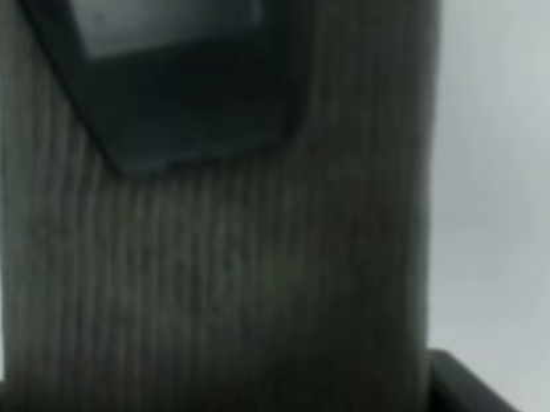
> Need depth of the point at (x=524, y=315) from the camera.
34.3 cm
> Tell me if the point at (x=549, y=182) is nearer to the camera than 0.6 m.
yep
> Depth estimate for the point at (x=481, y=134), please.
36.9 cm
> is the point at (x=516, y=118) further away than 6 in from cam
yep
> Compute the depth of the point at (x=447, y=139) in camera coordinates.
37.0 cm
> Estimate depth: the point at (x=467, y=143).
36.8 cm
